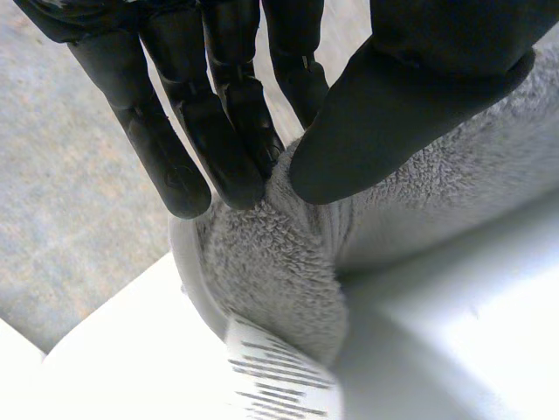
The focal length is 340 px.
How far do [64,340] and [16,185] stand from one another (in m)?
0.26

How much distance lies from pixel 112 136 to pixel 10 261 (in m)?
0.25

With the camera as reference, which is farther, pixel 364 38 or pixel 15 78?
pixel 364 38

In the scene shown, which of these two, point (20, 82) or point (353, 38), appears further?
point (353, 38)

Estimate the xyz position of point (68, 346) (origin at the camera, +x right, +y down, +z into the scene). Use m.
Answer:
(-0.325, 0.206, 0.522)

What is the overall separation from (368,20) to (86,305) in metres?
0.75

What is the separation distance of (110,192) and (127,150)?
0.07 metres

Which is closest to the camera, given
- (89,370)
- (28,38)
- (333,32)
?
(89,370)

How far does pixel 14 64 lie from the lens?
50.0 centimetres

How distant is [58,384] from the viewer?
0.43m

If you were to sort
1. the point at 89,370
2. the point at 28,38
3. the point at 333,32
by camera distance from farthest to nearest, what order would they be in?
1. the point at 333,32
2. the point at 28,38
3. the point at 89,370

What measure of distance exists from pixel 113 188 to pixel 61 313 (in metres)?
0.23

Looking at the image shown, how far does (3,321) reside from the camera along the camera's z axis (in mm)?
533

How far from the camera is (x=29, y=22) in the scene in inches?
19.60

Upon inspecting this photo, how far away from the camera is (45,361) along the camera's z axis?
0.53 metres

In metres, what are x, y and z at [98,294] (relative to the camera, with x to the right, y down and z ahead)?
(-0.316, 0.141, 0.591)

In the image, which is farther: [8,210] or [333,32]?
[333,32]

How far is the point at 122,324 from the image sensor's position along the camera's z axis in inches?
18.69

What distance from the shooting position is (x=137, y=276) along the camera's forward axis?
0.61m

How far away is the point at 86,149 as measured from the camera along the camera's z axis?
0.55 metres

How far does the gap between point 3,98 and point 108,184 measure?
18.4 cm

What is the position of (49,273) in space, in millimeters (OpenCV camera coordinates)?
(-380, 100, 560)

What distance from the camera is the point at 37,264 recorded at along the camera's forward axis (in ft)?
1.81
